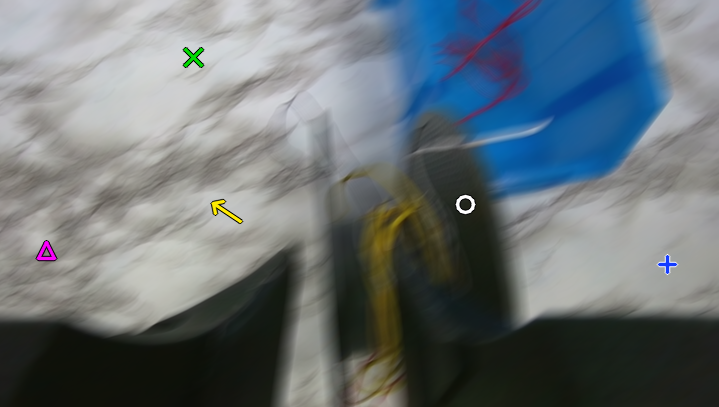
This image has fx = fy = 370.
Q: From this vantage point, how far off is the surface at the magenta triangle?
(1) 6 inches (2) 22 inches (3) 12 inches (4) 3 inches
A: 3
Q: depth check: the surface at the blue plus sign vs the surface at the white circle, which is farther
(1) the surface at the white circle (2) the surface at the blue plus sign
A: 2
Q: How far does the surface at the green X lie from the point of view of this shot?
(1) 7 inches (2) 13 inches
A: 2
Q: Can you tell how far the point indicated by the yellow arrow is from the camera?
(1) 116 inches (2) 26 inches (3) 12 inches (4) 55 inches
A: 3
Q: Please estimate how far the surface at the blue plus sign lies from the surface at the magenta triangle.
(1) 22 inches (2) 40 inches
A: 1
